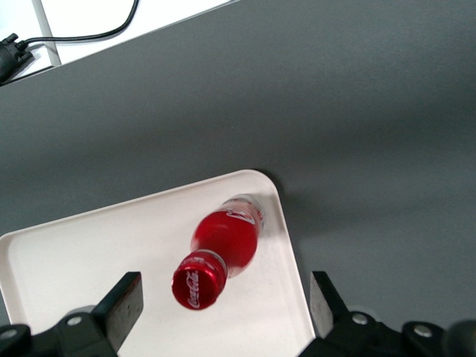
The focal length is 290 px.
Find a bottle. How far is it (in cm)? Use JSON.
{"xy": [224, 240], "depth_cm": 20.6}
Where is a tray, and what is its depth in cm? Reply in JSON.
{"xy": [89, 261], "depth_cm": 35.7}
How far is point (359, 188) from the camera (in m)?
0.31
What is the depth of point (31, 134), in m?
0.35
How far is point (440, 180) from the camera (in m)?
0.30
